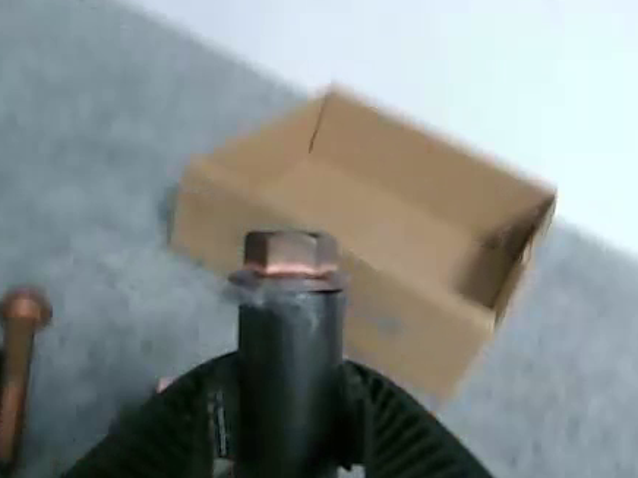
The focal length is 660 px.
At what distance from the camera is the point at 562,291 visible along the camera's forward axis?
39.1 cm

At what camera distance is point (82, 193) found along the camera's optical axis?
34.2cm

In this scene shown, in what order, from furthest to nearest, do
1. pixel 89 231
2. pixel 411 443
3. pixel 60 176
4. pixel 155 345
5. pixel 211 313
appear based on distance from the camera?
pixel 60 176 > pixel 89 231 > pixel 211 313 > pixel 155 345 > pixel 411 443

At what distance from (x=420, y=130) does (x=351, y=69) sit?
0.402 ft

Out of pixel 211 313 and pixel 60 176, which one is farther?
pixel 60 176

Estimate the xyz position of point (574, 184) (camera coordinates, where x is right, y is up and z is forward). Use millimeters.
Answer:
(177, 37, 457)

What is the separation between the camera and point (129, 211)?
341mm

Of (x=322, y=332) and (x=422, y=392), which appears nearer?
(x=322, y=332)

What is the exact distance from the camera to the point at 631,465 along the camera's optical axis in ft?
0.949

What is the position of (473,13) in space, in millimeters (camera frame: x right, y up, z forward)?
(104, 151, 445)

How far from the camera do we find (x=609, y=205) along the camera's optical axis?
452 millimetres

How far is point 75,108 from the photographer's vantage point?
41.0 cm

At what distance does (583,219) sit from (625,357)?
0.444 ft

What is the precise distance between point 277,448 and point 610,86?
387 mm

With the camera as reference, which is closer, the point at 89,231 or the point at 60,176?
the point at 89,231

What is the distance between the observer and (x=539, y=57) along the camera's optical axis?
437 millimetres

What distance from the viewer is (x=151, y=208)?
34.7 cm

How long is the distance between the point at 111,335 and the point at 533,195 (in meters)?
0.252

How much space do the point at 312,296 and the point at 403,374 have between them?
0.184 m

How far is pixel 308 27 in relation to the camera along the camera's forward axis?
19.84 inches

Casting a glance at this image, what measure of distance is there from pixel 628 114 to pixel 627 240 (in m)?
0.088

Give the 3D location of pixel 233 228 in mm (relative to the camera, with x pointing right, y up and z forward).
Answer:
(-39, 5, 298)

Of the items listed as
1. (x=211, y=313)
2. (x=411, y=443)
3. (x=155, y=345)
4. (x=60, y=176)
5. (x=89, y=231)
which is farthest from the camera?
(x=60, y=176)
